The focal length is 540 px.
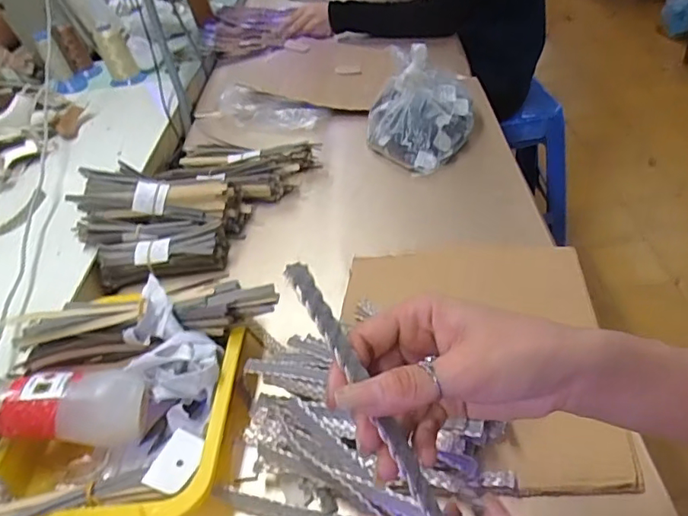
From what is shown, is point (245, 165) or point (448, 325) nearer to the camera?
point (448, 325)

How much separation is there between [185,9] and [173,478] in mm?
1249

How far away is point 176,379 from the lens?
19.90 inches

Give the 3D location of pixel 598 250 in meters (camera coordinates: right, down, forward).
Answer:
(0.772, -0.023, 1.573)

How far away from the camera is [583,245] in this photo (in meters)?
1.598

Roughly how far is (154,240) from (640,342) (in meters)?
0.573

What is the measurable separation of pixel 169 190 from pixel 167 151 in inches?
8.95

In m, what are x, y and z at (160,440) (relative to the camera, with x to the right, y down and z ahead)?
(-0.163, 0.165, 0.513)

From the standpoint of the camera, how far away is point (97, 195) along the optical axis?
74.1cm

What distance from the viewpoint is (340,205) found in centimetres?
72.1

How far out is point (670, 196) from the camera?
1655mm

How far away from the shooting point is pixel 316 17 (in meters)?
1.201

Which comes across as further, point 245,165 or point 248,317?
point 245,165

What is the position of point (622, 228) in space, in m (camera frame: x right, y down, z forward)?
(0.868, -0.092, 1.607)

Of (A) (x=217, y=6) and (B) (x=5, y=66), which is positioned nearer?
(B) (x=5, y=66)

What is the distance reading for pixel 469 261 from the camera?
615 mm

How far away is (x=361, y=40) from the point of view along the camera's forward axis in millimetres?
1227

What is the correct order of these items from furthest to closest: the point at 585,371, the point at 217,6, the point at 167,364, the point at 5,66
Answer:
the point at 217,6 → the point at 5,66 → the point at 167,364 → the point at 585,371

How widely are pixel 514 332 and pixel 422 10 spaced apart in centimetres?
111.5

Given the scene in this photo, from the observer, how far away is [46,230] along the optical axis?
28.34 inches

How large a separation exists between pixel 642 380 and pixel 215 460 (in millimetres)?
338

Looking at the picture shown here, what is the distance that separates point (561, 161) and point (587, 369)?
1377 mm

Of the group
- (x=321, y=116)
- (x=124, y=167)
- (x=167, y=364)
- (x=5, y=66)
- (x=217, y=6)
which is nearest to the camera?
(x=167, y=364)
